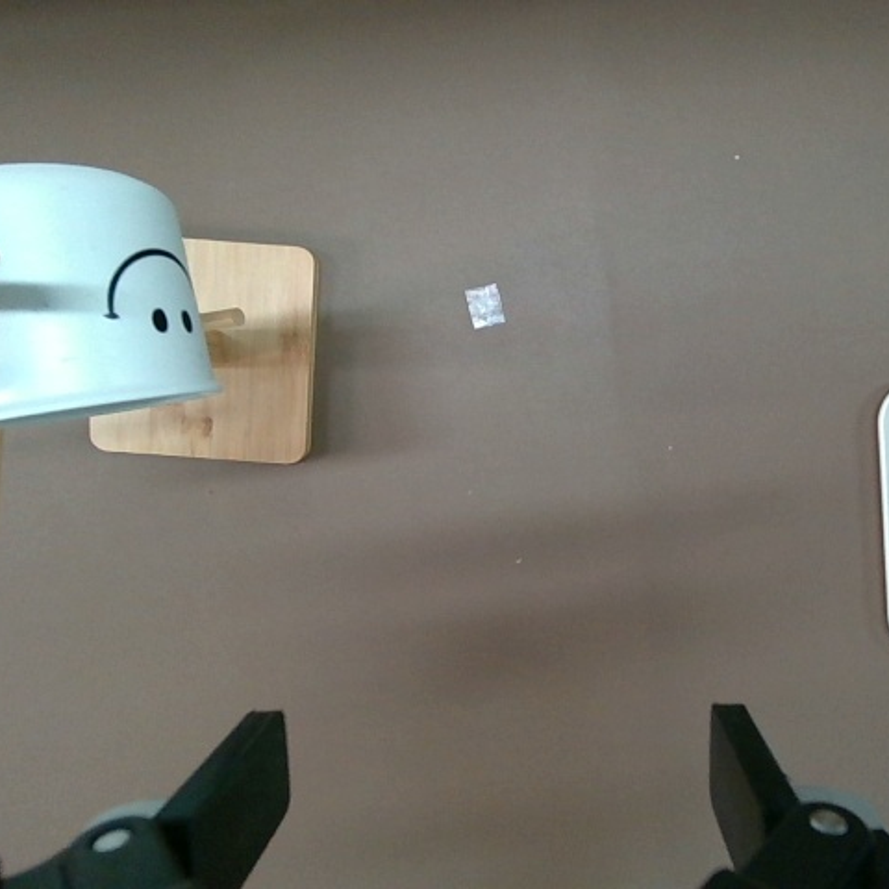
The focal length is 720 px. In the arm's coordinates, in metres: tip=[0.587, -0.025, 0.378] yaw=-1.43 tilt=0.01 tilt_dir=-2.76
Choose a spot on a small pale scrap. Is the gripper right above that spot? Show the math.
Small pale scrap: at (488, 313)
Going straight down, the gripper lands at: (534, 482)
Offset right in the picture ≈ -0.031 m
Offset up in the picture ≈ 0.128 m
Picture right, in the arm's axes = (cos(yaw), sin(yaw)) = (cos(-1.43), sin(-1.43)) = (0.140, -0.990)
Picture up, in the arm's axes = (-sin(yaw), cos(yaw)) = (0.990, 0.140)
Move = offset right * picture right + offset up * picture up = -0.031 * (0.140, -0.990) + 0.128 * (0.990, 0.140) = (0.122, 0.049) m
Target = tip + move = (0.587, -0.025) + (0.122, 0.049) = (0.709, 0.024) m
Distance to move = sqrt(0.122^2 + 0.049^2) = 0.131 m
Lined up (within 0.02 m)? 0.131 >= 0.02, so no
